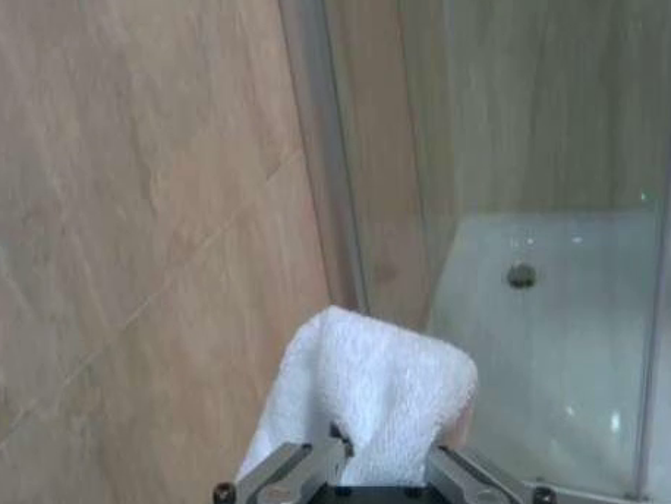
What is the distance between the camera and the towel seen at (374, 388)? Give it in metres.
approximately 0.168m
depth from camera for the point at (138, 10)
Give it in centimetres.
approximately 36.6cm
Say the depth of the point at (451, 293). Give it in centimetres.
approximately 62.7cm
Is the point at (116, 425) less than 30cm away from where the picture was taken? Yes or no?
no
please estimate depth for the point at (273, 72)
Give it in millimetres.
approximately 514mm
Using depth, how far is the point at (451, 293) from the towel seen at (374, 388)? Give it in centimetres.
approximately 48.0cm
